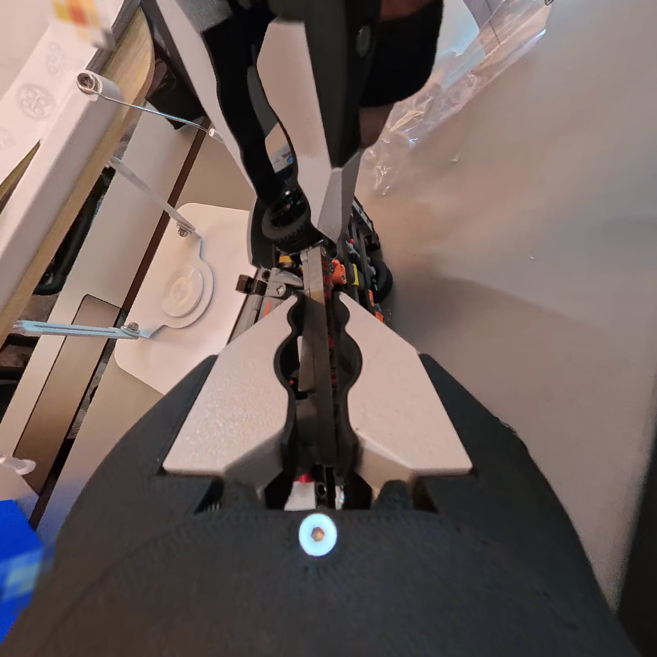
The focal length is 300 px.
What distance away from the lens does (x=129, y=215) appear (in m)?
0.433

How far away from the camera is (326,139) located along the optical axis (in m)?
0.100

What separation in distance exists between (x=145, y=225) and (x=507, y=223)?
1.448 feet

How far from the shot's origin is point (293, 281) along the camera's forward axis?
0.500ft

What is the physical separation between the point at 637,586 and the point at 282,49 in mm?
289

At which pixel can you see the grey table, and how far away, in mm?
(523,356), 215 mm

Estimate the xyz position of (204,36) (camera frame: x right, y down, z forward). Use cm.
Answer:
(-4.3, -10.1, 10.2)

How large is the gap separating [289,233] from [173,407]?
111 mm

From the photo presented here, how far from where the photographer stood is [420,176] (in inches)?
10.85

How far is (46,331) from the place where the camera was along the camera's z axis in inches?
9.05

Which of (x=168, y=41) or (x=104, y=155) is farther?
(x=104, y=155)

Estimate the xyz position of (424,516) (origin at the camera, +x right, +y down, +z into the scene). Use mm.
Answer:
(16, 32, 52)

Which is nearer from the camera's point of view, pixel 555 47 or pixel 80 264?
pixel 555 47

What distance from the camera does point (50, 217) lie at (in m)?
0.185

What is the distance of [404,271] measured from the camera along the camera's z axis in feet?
0.854

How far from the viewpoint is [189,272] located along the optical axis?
0.342m

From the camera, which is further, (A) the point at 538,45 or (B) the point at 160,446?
(A) the point at 538,45

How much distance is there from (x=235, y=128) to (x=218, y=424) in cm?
13.1
